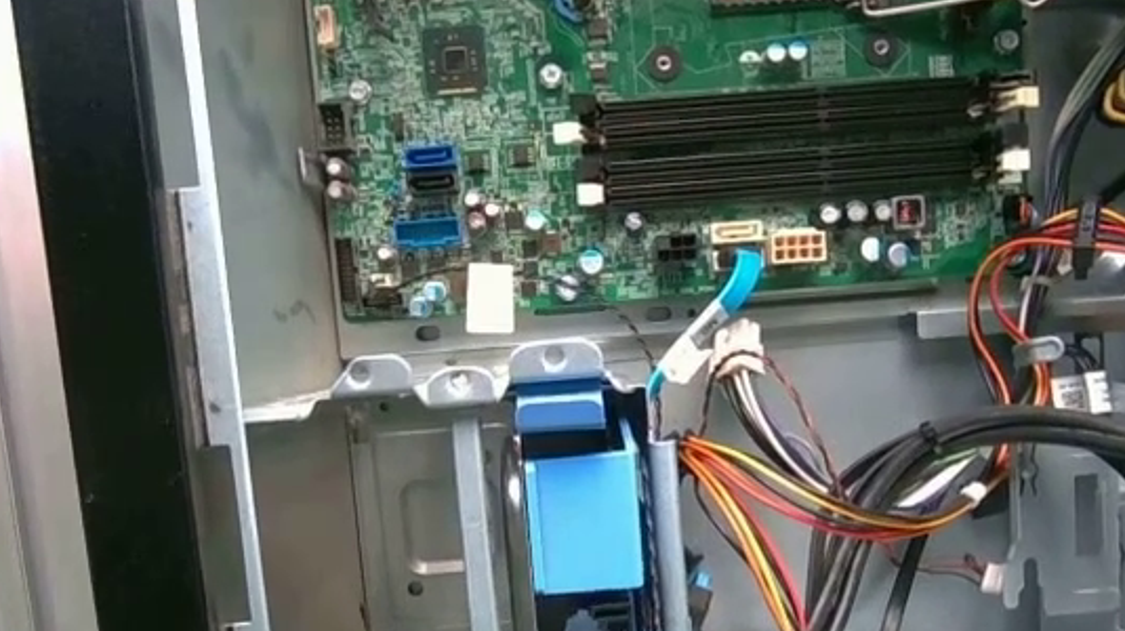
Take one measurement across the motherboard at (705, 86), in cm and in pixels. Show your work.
Physical size ≈ 24.2 cm
Edge pixels: (317, 111), (1020, 67)
Size in the image = √((1020 - 317)² + (111 - 67)²) = 704 px
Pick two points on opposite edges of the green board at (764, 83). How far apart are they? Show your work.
Physical size ≈ 23.7 cm
Edge pixels: (327, 108), (1018, 69)
Size in the image = √((1018 - 327)² + (108 - 69)²) = 692 px
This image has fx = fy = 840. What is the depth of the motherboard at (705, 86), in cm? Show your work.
Depth = focal length · physical size / size in the image = 840 · 24.2 / 704 = 28.9 cm
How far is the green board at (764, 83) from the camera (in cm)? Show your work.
Depth = focal length · physical size / size in the image = 840 · 23.7 / 692 = 28.8 cm
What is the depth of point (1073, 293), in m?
0.269
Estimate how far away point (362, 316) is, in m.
0.295
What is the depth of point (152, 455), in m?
0.138
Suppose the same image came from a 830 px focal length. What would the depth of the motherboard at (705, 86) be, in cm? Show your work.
Depth = focal length · physical size / size in the image = 830 · 24.2 / 704 = 28.5 cm
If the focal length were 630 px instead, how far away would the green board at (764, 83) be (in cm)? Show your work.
Depth = focal length · physical size / size in the image = 630 · 23.7 / 692 = 21.6 cm
